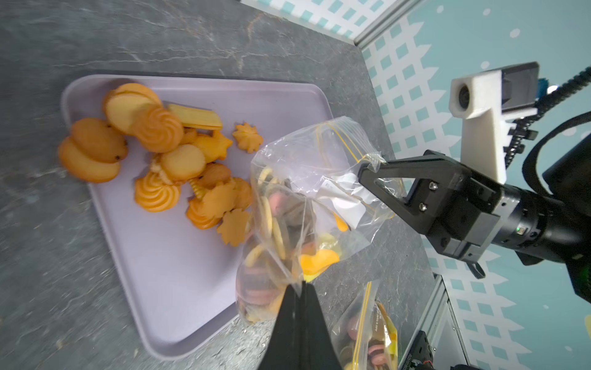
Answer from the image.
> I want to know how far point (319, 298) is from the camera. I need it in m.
0.328
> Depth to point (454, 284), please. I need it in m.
0.619
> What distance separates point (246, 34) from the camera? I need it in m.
0.348
